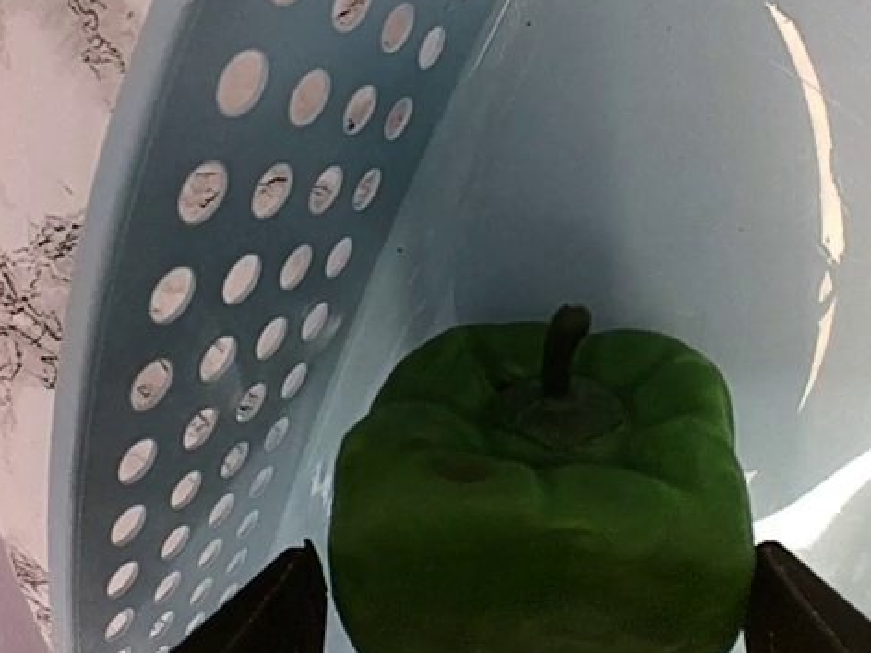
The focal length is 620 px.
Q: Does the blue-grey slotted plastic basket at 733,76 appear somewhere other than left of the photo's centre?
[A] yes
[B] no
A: [A] yes
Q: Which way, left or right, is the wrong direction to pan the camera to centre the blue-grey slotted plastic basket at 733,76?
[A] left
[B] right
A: [A] left
